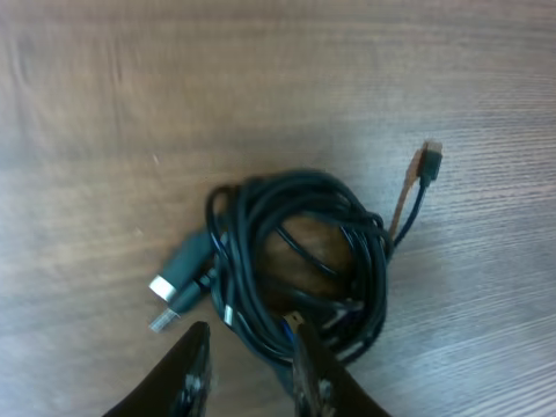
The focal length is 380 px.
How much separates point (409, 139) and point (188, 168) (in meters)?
0.128

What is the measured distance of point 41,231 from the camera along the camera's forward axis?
0.148m

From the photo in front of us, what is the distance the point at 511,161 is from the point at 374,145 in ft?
0.356

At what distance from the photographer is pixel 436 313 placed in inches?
9.21

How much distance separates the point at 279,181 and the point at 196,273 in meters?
0.058

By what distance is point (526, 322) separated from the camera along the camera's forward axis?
0.876 ft

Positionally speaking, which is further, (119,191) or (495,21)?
(495,21)

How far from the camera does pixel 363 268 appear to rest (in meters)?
0.200

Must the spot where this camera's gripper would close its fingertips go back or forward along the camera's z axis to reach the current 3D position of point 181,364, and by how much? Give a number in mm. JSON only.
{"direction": "back", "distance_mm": 26}

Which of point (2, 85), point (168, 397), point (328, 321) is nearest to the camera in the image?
point (168, 397)

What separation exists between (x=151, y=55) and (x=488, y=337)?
0.863 feet

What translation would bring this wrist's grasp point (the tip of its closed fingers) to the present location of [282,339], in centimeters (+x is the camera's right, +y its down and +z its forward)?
(0.8, 2.3, 6.9)

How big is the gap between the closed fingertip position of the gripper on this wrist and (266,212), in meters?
0.087

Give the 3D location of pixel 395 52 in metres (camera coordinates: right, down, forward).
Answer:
(0.065, -0.087, 0.214)

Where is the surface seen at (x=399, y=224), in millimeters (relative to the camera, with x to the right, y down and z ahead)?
(69, 9, 219)

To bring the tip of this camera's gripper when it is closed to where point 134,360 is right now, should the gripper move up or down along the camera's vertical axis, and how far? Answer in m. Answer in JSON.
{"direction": "down", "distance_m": 0.035}

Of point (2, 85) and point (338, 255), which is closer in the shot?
point (2, 85)

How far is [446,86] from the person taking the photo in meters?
0.229

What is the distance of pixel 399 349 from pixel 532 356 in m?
0.119

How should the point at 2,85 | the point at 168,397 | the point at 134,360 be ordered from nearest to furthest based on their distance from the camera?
the point at 168,397, the point at 2,85, the point at 134,360

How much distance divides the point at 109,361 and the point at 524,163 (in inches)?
10.85

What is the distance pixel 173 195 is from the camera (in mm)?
169

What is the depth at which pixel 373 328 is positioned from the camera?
195 millimetres

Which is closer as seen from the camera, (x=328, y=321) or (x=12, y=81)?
(x=12, y=81)

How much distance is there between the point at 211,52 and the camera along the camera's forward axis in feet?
0.567

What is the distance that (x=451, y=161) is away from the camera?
233mm

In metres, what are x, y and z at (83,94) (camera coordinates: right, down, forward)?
(-0.081, -0.048, 0.152)
